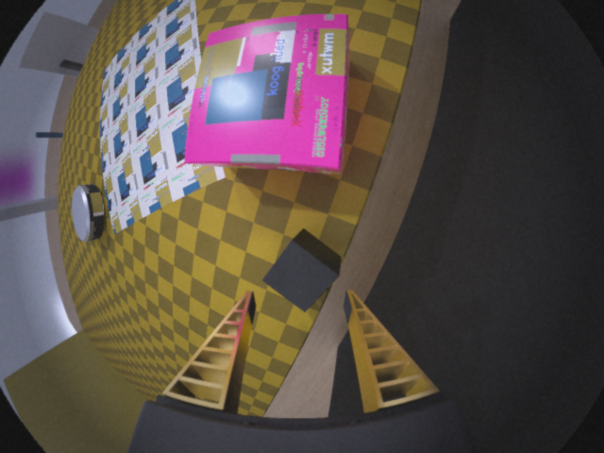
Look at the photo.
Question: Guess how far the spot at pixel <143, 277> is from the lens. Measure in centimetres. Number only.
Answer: 21.1

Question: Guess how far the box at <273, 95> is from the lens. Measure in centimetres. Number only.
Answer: 9.0

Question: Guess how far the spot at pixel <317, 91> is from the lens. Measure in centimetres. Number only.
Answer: 8.6

